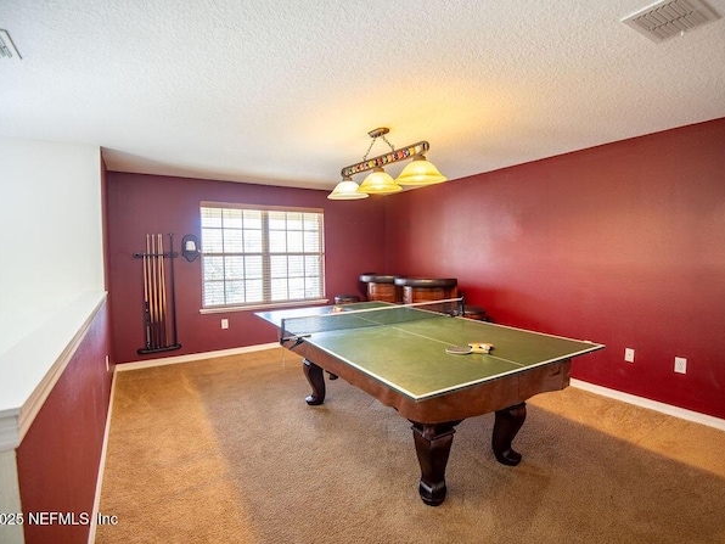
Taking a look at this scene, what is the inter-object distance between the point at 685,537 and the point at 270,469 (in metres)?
2.10

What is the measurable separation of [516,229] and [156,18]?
3.69 m

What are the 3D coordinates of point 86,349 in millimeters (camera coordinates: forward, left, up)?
(1880, 1398, -395)

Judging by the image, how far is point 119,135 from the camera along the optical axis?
9.78ft

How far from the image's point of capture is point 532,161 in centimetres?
391

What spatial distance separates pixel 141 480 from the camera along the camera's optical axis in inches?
84.5

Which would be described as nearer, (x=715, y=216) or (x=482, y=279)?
(x=715, y=216)

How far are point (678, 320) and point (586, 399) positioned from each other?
38.6 inches

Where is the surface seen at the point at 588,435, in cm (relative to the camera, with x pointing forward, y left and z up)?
(262, -161, -116)

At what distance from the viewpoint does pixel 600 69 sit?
1988mm

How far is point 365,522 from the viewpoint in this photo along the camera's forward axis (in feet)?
5.86

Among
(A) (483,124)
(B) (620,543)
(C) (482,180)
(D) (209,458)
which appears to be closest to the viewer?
(B) (620,543)

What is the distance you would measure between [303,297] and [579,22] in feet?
14.5

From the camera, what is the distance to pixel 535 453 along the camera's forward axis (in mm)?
2381

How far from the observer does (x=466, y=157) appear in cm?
377

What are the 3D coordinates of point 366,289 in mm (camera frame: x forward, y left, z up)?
(5621, -68, -259)

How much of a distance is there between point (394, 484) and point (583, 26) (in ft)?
8.00

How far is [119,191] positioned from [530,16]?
4267 mm

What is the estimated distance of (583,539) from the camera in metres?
1.66

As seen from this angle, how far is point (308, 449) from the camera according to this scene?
8.03ft

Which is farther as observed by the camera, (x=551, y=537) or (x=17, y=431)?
(x=551, y=537)

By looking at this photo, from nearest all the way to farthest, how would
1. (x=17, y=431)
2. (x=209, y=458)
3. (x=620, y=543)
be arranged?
(x=17, y=431)
(x=620, y=543)
(x=209, y=458)
